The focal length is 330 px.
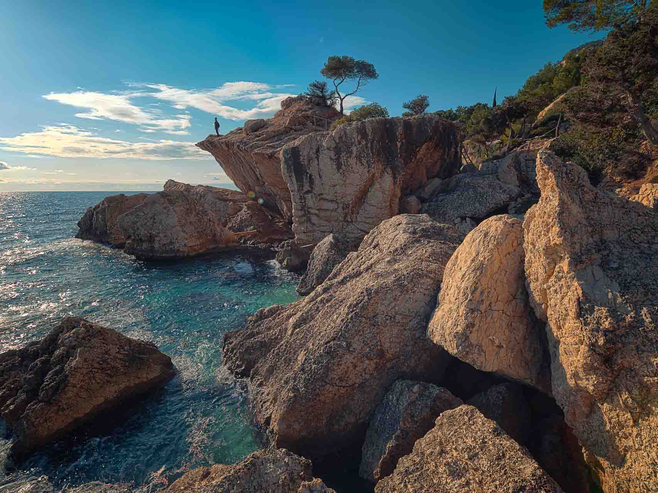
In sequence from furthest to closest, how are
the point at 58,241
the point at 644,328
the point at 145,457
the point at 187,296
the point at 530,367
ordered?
1. the point at 58,241
2. the point at 187,296
3. the point at 145,457
4. the point at 530,367
5. the point at 644,328

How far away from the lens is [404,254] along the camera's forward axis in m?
10.2

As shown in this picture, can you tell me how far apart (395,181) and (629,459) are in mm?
18509

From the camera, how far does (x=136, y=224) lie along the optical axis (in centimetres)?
2701

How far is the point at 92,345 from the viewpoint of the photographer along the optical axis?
32.0 ft

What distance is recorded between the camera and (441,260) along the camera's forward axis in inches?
372

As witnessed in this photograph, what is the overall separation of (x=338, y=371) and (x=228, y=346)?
622cm

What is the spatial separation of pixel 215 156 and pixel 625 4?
3819 cm

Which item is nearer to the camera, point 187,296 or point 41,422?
point 41,422

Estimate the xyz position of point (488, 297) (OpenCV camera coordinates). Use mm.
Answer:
(3120, 999, 6488)

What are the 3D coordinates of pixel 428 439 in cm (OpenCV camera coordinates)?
(177, 345, 593)

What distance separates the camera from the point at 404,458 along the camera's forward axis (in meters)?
5.78

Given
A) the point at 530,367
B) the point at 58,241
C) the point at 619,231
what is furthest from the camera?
the point at 58,241

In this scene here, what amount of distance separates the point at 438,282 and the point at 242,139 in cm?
3012

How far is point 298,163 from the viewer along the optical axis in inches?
892

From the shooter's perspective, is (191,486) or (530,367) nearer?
(191,486)

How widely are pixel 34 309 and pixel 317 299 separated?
17651 mm

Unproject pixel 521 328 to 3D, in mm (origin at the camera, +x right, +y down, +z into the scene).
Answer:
(3835, 1628, 6583)

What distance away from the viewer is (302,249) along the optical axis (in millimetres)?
23992

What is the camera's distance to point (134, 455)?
27.5 feet

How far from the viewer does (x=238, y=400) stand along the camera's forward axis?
33.1 ft

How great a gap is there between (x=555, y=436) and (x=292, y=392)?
5.45 meters

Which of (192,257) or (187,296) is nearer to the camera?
(187,296)
